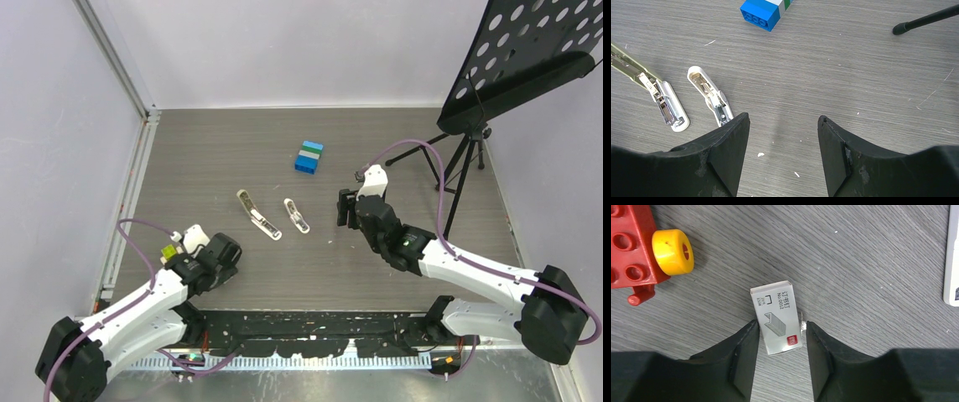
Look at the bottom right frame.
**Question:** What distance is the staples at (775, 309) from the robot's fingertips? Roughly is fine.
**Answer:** 1in, roughly.

